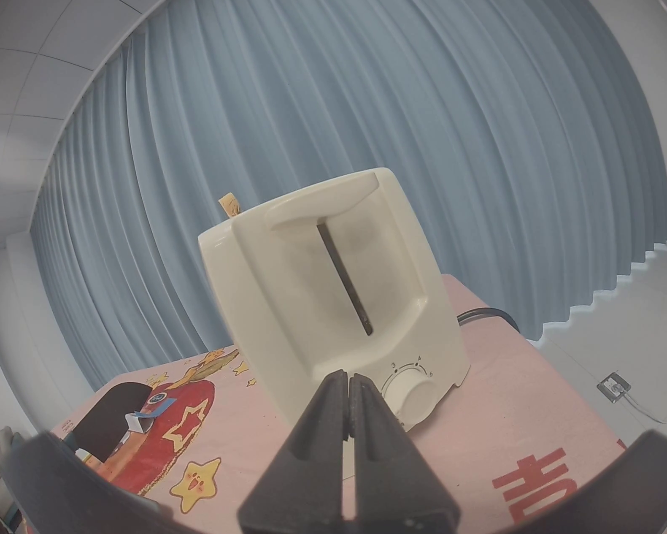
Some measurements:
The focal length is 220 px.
Q1. How far is the spot at pixel (475, 334) from where the picture was taken?
A1. 0.174 meters

Q2. In this picture, how far from the camera is the spot at pixel (499, 261)?
A2. 0.764 meters

Q3. distance camera the dial at (408, 391)
A3. 0.098 meters

Q4. How long would a straight line from the spot at pixel (355, 301) to the dial at (408, 391) be?
A4. 0.054 meters

Q5. Need the farther of the spot at pixel (355, 301) and the spot at pixel (279, 151) from the camera.
A5. the spot at pixel (279, 151)

